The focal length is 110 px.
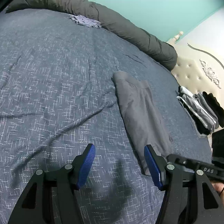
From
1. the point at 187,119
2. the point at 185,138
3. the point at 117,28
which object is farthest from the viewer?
the point at 117,28

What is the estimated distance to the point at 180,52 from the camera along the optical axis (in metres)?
0.926

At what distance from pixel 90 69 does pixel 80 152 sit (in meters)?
0.203

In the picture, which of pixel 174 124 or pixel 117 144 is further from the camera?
pixel 174 124

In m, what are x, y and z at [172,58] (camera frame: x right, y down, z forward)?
(0.618, -0.571, 0.880)

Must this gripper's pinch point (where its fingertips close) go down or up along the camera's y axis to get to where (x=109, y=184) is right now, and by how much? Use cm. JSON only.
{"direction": "down", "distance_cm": 6.7}

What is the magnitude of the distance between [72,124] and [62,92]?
63 mm

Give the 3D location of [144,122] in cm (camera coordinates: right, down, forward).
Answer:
(7.6, 2.4, 24.5)

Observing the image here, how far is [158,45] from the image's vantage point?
809 mm

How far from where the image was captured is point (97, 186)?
0.125 metres

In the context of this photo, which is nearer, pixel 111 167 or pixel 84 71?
pixel 111 167

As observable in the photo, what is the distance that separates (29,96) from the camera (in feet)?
0.442

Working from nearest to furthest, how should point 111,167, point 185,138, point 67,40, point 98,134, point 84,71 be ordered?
point 111,167, point 98,134, point 84,71, point 67,40, point 185,138

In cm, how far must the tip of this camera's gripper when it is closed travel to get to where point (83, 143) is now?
6.0

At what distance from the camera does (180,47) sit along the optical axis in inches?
36.31

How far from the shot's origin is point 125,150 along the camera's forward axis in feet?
0.635

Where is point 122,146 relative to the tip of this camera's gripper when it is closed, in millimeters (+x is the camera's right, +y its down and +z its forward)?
(12, 23, 68)

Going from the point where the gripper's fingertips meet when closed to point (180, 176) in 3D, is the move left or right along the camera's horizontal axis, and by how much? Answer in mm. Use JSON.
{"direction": "right", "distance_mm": 41}

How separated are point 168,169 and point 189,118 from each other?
677 mm

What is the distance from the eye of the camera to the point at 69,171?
0.222ft

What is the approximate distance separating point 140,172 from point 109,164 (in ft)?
0.232

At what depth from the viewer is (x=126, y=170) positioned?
168mm

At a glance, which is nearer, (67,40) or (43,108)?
(43,108)

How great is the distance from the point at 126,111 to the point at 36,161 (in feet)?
0.659

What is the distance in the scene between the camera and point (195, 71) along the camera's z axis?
30.63 inches

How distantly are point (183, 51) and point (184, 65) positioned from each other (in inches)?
7.78

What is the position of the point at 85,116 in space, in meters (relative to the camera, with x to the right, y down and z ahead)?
(-0.046, 0.008, 0.181)
